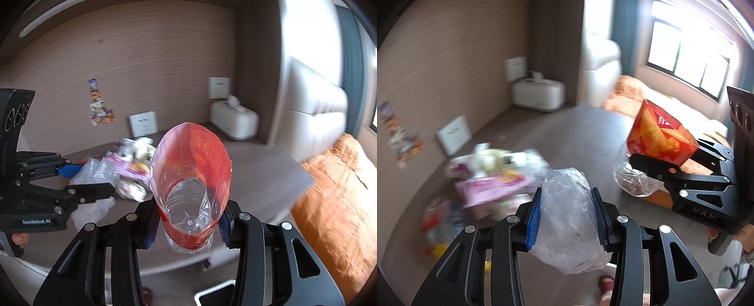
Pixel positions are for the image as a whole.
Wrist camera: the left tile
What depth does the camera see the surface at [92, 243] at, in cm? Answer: 5.0
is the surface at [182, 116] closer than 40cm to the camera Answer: no
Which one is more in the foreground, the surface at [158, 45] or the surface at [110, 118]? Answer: surface at [158, 45]
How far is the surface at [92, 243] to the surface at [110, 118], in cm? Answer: 47.0
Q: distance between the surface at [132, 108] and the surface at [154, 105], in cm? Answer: 7.9
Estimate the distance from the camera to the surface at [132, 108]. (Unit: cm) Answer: 44.3
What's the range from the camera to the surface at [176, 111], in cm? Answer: 50.6
